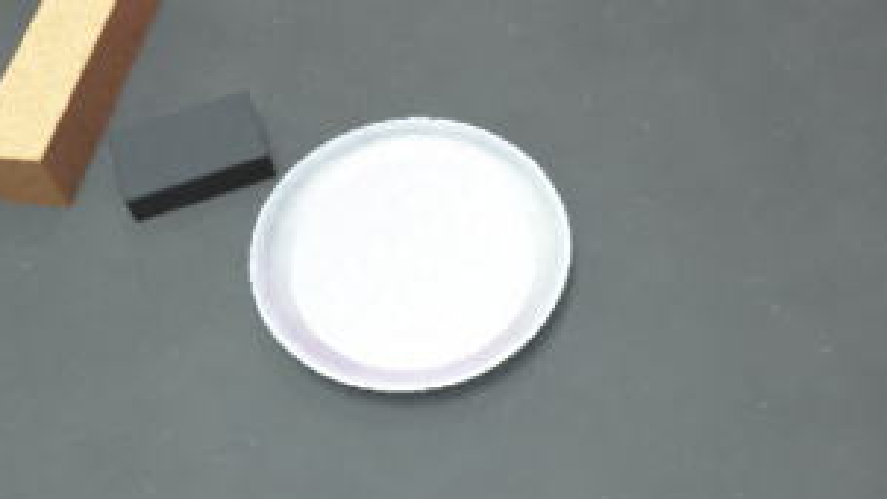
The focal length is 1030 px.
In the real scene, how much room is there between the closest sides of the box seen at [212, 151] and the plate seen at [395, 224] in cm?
1.5 cm
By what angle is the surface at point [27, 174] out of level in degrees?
89 deg
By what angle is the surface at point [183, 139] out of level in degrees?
0 deg
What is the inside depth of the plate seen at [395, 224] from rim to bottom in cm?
1.3 cm
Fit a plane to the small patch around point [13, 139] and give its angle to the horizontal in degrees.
0 deg
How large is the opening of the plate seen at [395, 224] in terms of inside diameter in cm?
14.8 cm
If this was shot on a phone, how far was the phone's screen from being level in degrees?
32 deg
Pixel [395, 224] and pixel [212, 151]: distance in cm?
10.0 cm
